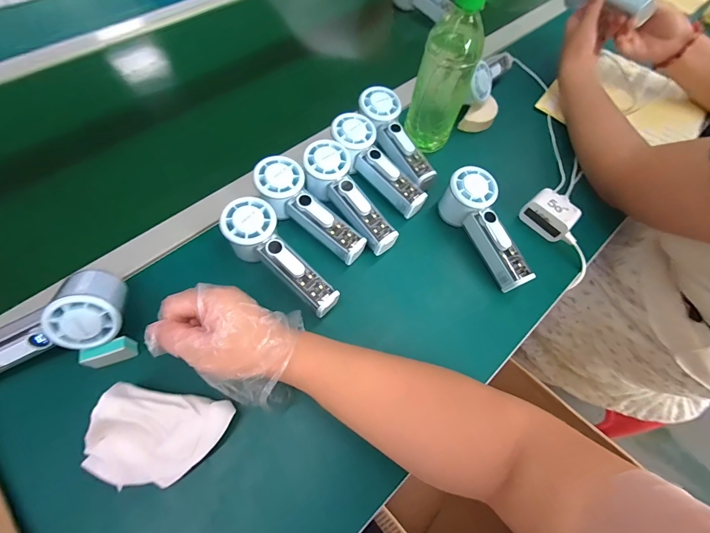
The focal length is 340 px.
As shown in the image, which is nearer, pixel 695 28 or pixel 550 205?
pixel 550 205

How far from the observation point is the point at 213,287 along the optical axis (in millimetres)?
306

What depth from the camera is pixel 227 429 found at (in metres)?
0.313

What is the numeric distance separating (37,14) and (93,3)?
0.098 m

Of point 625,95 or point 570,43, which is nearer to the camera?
point 570,43

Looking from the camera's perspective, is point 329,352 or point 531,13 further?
point 531,13

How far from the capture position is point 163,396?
308 millimetres

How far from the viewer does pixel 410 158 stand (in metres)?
0.445

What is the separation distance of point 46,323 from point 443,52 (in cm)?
47.5

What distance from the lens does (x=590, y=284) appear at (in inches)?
22.89

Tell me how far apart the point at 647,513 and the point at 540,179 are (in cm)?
42.6

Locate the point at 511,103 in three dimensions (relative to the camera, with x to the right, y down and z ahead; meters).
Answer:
(0.270, -0.282, 0.580)

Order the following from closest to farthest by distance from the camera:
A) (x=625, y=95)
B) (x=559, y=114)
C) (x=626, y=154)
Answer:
(x=626, y=154) → (x=559, y=114) → (x=625, y=95)

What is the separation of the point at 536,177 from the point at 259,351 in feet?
1.533

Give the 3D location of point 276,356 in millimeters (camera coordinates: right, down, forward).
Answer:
(-69, 78, 295)

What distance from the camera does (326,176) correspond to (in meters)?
0.401

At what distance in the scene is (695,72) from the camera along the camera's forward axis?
21.86 inches

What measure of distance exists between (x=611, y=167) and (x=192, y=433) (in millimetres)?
641

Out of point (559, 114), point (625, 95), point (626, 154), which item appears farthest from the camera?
point (625, 95)

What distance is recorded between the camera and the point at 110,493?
0.968 ft

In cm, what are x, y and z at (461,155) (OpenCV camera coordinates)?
(18.3, -19.0, 57.6)

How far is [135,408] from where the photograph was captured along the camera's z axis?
294 mm

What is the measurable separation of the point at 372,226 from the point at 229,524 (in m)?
0.319
